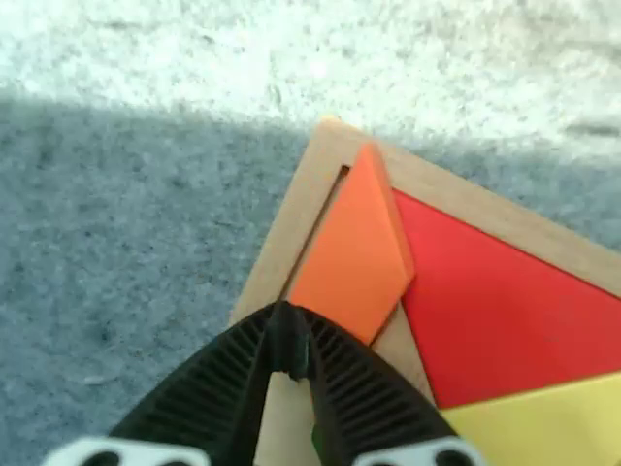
Operator: What's the depth of pixel (577, 439) in this frame?
Robot: Around 116 millimetres
Operator: Please estimate how far pixel (577, 439) lies from pixel (506, 78).
Robot: Around 96 millimetres
Operator: Pixel (557, 414) to pixel (472, 282), how far?
Robot: Around 42 millimetres
Operator: Tell me if pixel (472, 282) is farther away than pixel (439, 432).
Robot: Yes
Operator: Checking: how far is pixel (604, 116) from my camera right now?
Robot: Around 107 millimetres
Operator: How far into the scene is pixel (557, 414), counting from the camera?
Robot: Around 116 millimetres
Operator: Please estimate how far pixel (604, 116) lies from pixel (439, 432).
Robot: Around 85 millimetres
Operator: depth from camera for pixel (506, 78)
Robot: Around 108 millimetres
